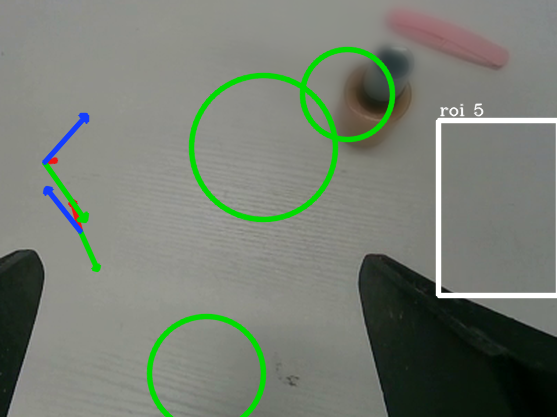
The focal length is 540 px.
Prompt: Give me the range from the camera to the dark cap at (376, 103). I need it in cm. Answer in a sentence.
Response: The dark cap at (376, 103) has a depth from the camera of 28.1 cm.

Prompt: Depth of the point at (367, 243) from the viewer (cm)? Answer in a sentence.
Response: As far as I can tell, the point at (367, 243) is 33.5 cm from the camera.

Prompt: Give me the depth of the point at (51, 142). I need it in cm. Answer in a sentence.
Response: The camera sees the point at (51, 142) at a depth of 34.1 cm.

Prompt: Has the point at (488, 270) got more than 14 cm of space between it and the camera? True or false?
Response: true

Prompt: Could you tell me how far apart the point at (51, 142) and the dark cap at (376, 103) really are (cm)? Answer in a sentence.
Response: The distance separating the point at (51, 142) and the dark cap at (376, 103) is roughly 20.7 cm.

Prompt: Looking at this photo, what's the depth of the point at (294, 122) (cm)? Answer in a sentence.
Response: Along the camera's viewing axis, the point at (294, 122) is 34.5 cm out.

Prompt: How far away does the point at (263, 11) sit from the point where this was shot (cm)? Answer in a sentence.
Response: Along the camera's viewing axis, the point at (263, 11) is 35.5 cm out.

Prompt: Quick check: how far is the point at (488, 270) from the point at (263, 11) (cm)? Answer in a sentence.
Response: The distance from the point at (488, 270) to the point at (263, 11) is 21.4 cm.

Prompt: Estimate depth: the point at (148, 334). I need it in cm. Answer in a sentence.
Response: Relative to the camera, the point at (148, 334) sits at a depth of 32.5 cm.

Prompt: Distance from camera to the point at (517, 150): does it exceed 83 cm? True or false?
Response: false

